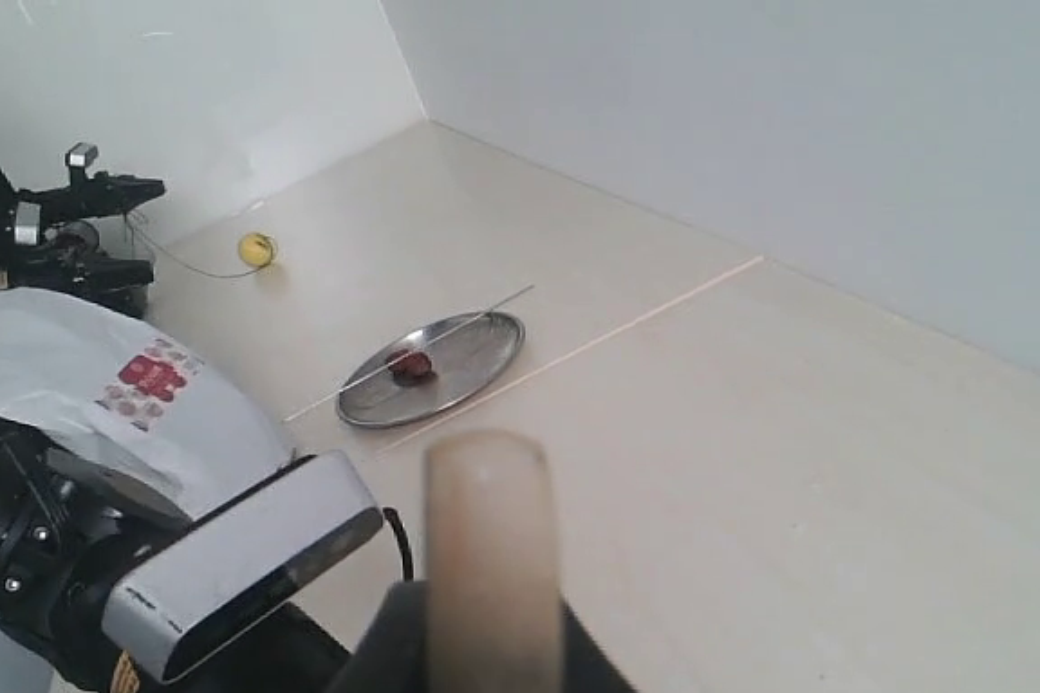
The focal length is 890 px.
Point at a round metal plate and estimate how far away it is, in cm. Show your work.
Position in the image: (475, 347)
Opposite edges: (337, 412), (525, 327)
Size in pixels = √((525 − 337)² + (412 − 327)²) = 206 px
Actual size ≈ 20.2 cm
Depth = focal length × actual size ÷ size in pixels = 890 × 20.2 ÷ 206 = 87.3 cm
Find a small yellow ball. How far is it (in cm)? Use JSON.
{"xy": [255, 248], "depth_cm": 149.0}
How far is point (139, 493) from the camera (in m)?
0.345
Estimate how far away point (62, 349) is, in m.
0.770
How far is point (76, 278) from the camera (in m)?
1.488
